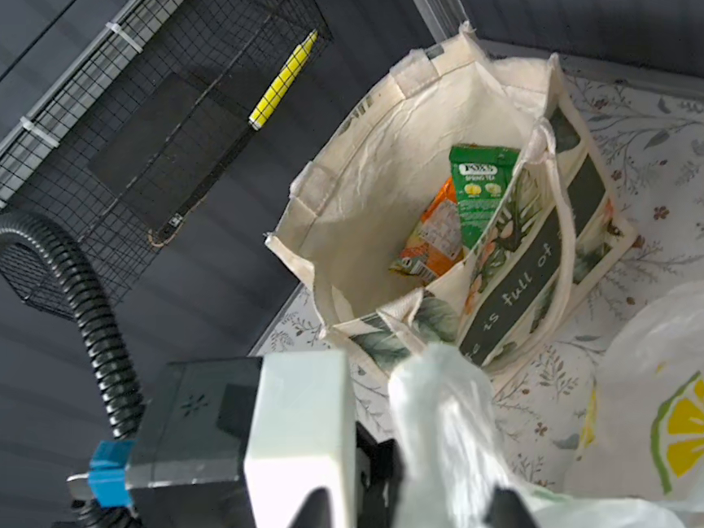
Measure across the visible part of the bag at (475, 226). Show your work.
True span ≈ 26.7 cm
Edge pixels: (347, 118), (571, 307)
Apparent span = √((571 − 347)² + (307 − 118)²) = 293 px
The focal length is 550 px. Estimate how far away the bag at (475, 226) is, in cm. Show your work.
Depth = focal length × true span / apparent span = 550 × 26.7 / 293 = 50.1 cm
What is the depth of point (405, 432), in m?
0.099
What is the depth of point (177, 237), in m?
0.707
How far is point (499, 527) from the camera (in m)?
0.081
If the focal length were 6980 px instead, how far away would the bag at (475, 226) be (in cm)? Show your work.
Depth = focal length × true span / apparent span = 6980 × 26.7 / 293 = 636.1 cm
